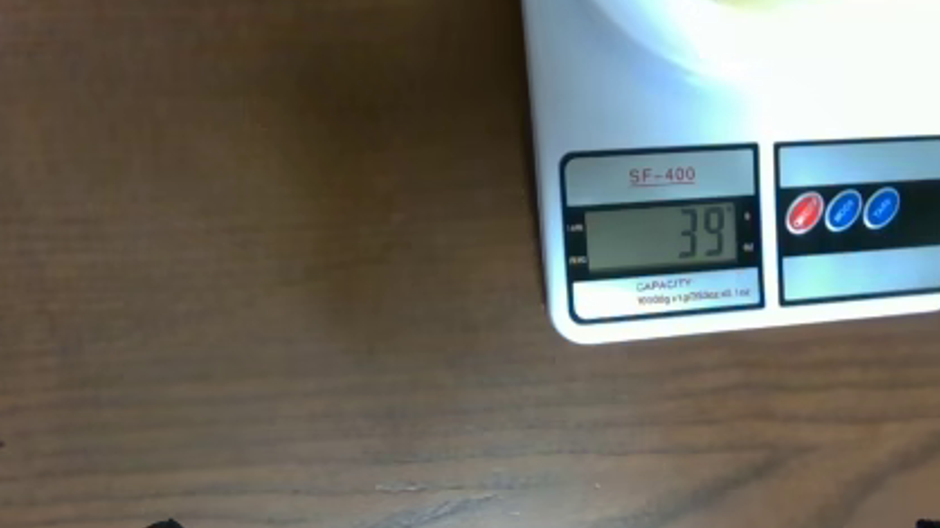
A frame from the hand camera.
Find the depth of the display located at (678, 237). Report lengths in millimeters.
242mm
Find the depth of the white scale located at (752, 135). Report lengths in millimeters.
243mm
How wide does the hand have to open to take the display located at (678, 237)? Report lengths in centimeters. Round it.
2cm
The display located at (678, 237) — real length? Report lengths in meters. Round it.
0.05m
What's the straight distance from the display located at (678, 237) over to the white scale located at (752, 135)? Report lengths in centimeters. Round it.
4cm
